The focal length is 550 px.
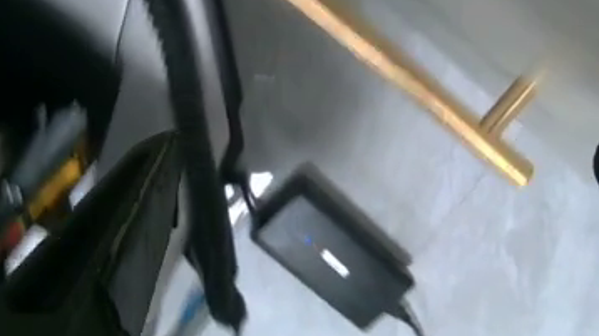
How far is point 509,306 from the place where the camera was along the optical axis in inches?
31.71

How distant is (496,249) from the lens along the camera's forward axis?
0.770 meters

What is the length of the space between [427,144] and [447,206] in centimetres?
9.8

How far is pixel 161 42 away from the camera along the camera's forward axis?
38.7 centimetres

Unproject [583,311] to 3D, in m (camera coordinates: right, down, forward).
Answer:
(0.439, 0.224, 0.806)

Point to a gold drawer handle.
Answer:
[380, 57]

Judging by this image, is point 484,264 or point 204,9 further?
point 484,264

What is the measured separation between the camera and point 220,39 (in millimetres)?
411

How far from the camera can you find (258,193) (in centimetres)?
73.3

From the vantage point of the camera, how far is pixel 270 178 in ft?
2.386

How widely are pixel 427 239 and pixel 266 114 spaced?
288 mm

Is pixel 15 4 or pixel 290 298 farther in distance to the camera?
pixel 290 298

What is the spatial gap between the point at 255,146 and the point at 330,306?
24.5 cm

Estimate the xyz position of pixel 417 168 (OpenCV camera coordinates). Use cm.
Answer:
(15.9, 0.0, 72.3)

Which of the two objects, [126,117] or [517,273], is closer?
[126,117]

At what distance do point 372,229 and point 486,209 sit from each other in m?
0.162

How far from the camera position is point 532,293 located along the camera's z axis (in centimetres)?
79.7

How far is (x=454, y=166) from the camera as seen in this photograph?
72.3cm
